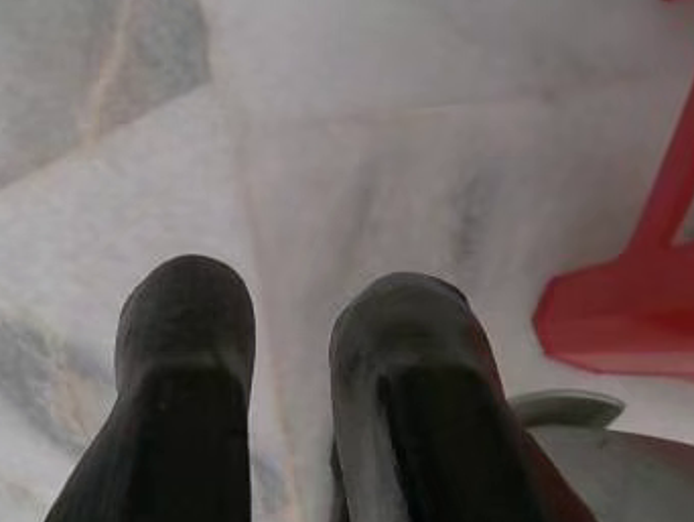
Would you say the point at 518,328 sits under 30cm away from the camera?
No

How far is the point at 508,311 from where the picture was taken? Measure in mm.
About 654mm

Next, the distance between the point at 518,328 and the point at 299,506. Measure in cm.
About 22cm

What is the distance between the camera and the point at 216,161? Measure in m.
About 0.64m

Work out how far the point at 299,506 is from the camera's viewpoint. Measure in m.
About 0.63m

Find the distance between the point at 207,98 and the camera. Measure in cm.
About 64cm

